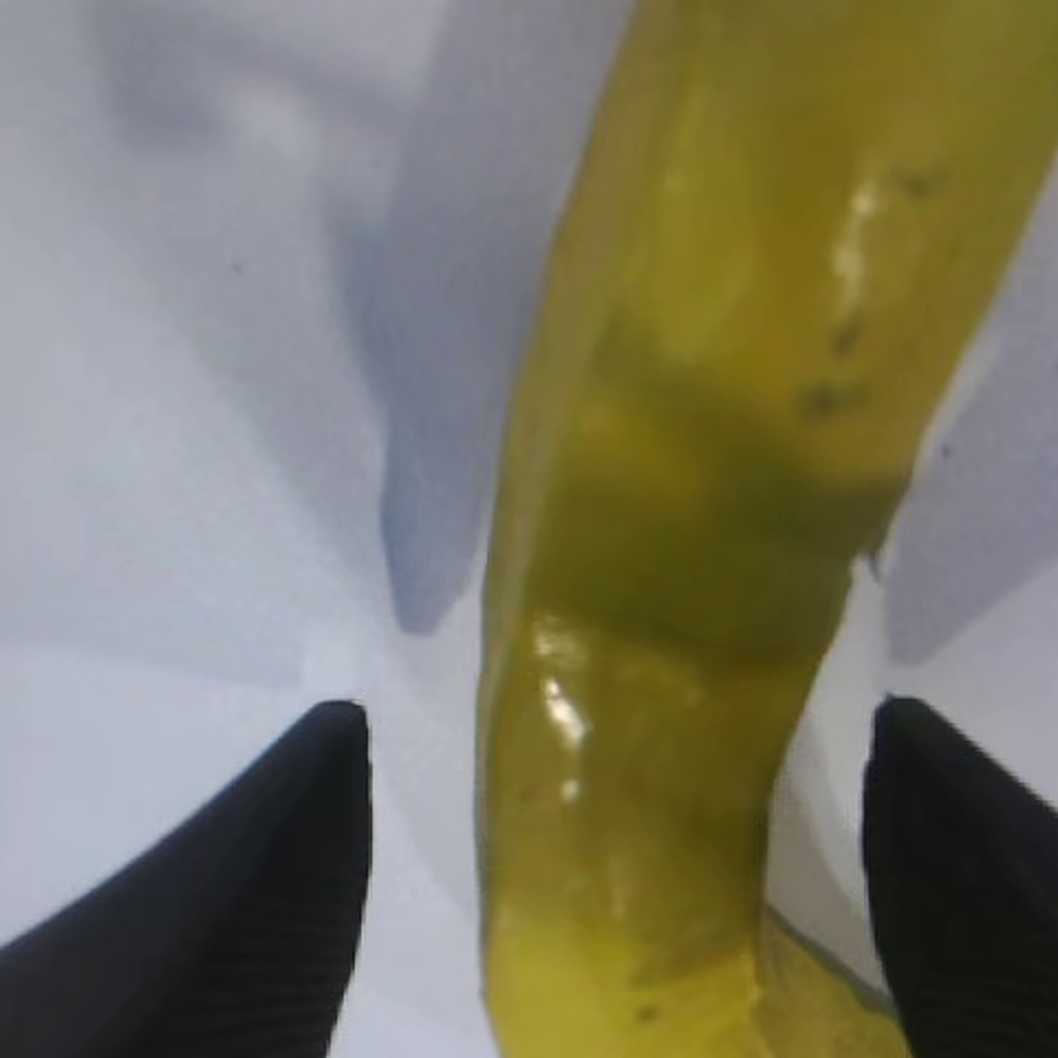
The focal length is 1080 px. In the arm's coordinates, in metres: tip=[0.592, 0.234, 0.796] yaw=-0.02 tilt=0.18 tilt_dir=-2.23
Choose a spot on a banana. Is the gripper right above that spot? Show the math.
Banana: at (739, 397)
Where the gripper would land: (616, 778)
Error right in the picture: about 0.010 m
Error up in the picture: about 0.056 m
Picture right, in the arm's axes = (cos(yaw), sin(yaw)) = (cos(-0.02), sin(-0.02)) = (1.000, -0.020)
Picture up, in the arm's axes = (-sin(yaw), cos(yaw)) = (0.020, 1.000)
Move = error right * picture right + error up * picture up = 0.010 * (1.000, -0.020) + 0.056 * (0.020, 1.000) = (0.011, 0.056) m
Goal = tip + move = (0.592, 0.234) + (0.011, 0.056) = (0.603, 0.290) m
Distance to move = sqrt(0.011^2 + 0.056^2) = 0.057 m
Lined up (within 0.02 m)? 0.057 >= 0.02, so no
